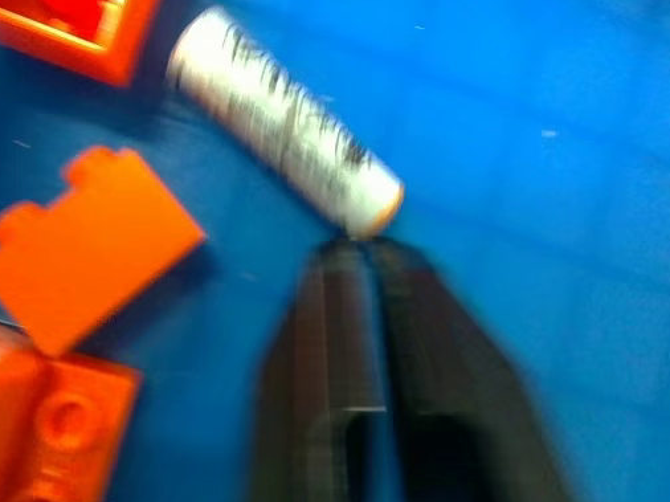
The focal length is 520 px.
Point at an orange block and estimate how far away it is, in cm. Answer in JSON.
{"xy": [65, 262], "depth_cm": 8.3}
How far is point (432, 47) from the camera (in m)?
0.11
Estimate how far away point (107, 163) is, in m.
0.09
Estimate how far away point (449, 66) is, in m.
0.11
